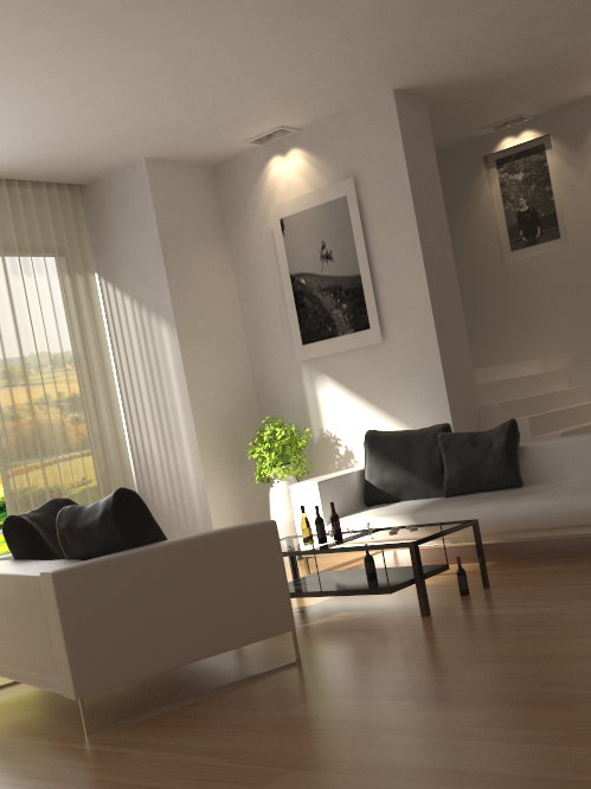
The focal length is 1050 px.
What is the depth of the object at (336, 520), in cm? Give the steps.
Opposite edges: (331, 502), (339, 543)
Physical size ~ 26.6 cm
Apparent size = sqrt((339 - 331)**2 + (543 - 502)**2) = 42 px
Distance from the camera = focal length * physical size / apparent size = 1050 * 26.6 / 42 = 665.0 cm
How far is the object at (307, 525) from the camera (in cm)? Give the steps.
Opposite edges: (303, 506), (309, 545)
Physical size ~ 25.1 cm
Apparent size = sqrt((309 - 303)**2 + (545 - 506)**2) = 39 px
Distance from the camera = focal length * physical size / apparent size = 1050 * 25.1 / 39 = 675.8 cm
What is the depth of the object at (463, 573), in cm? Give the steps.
Opposite edges: (457, 556), (465, 596)
Physical size ~ 24.6 cm
Apparent size = sqrt((465 - 457)**2 + (596 - 556)**2) = 41 px
Distance from the camera = focal length * physical size / apparent size = 1050 * 24.6 / 41 = 630.0 cm
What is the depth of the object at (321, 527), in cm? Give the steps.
Opposite edges: (316, 506), (323, 544)
Physical size ~ 24.3 cm
Apparent size = sqrt((323 - 316)**2 + (544 - 506)**2) = 39 px
Distance from the camera = focal length * physical size / apparent size = 1050 * 24.3 / 39 = 654.2 cm
